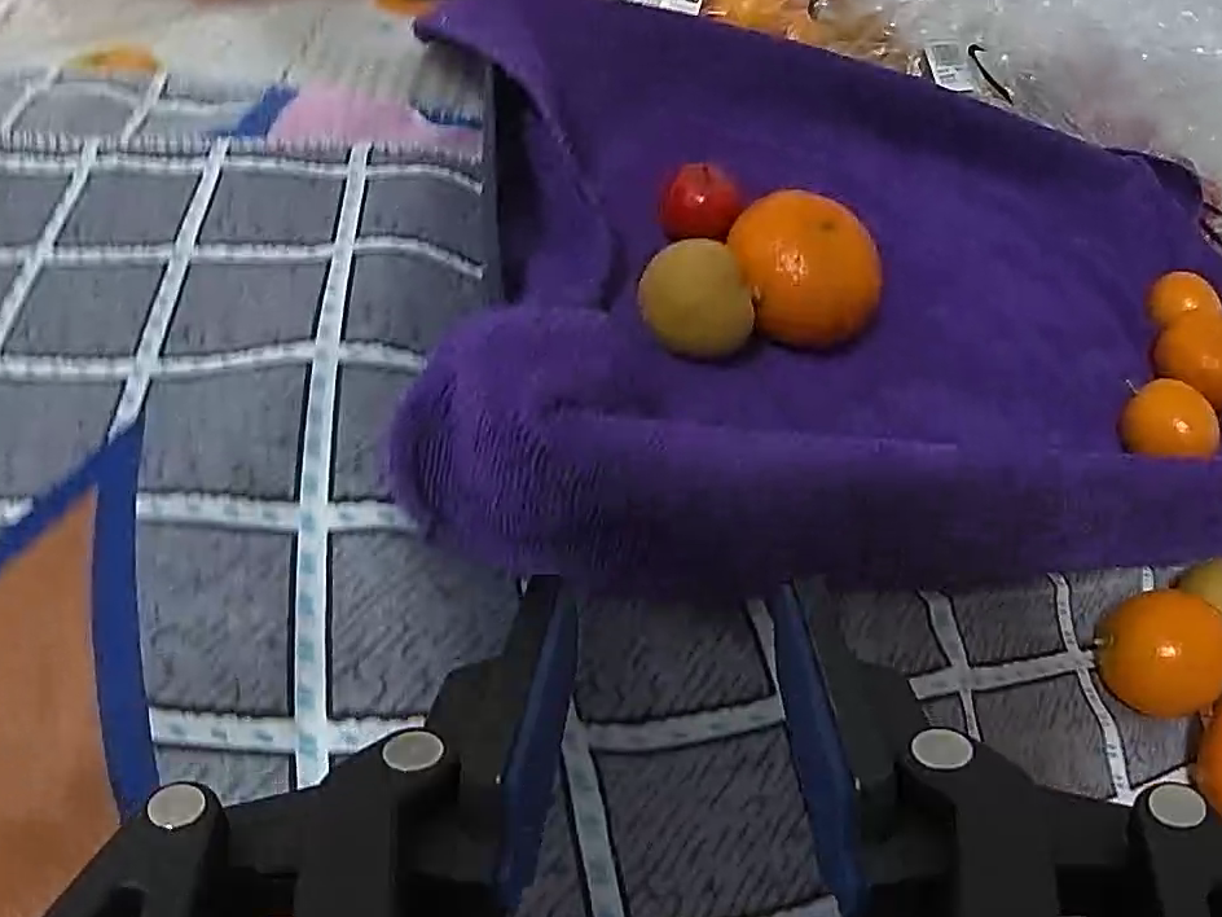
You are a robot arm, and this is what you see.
Stitching this image onto the left end of a panorama, would the purple towel at x=949, y=448 sit nearer the stitch line than the far edge? Yes
If the purple towel at x=949, y=448 were slid sideways to the nearer side edge of the photo, which edge would it reach, left or right? Right
